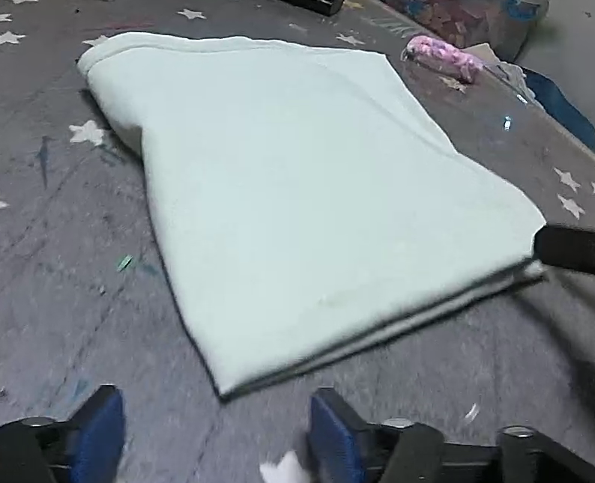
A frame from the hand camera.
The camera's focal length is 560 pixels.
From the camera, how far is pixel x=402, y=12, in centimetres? 152.1cm
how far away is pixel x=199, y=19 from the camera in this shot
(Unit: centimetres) 42.3cm
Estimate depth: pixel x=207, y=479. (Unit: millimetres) 158mm
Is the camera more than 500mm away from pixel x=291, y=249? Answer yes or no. no
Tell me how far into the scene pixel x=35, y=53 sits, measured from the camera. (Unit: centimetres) 32.7cm
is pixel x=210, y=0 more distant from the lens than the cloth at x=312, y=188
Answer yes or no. yes
